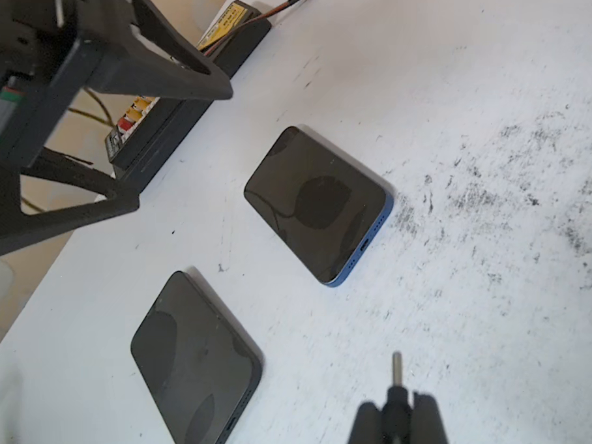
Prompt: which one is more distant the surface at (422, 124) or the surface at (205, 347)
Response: The surface at (205, 347).

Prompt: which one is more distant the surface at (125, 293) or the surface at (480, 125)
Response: The surface at (125, 293).

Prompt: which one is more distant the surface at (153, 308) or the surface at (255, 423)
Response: The surface at (153, 308).

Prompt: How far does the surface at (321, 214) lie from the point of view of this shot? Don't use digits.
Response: Thirty-two centimetres.

